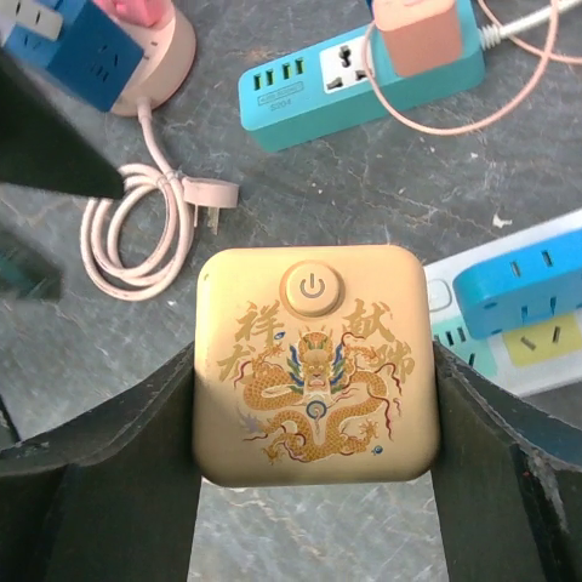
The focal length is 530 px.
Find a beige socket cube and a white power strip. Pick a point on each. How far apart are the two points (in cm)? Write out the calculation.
Beige socket cube: at (313, 340), depth ≈ 11.9 cm
White power strip: at (542, 357), depth ≈ 25.1 cm
Gap across the image ≈ 11.0 cm
Depth gap = 25.1 - 11.9 = 13.2 cm
Distance = √(gap across the image² + depth gap²) = √(11.0² + 13.2²) = 17.2 cm
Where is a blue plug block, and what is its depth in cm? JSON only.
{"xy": [546, 279], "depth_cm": 20.5}
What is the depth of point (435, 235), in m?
0.316
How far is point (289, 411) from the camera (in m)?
0.116
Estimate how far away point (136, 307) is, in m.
0.385
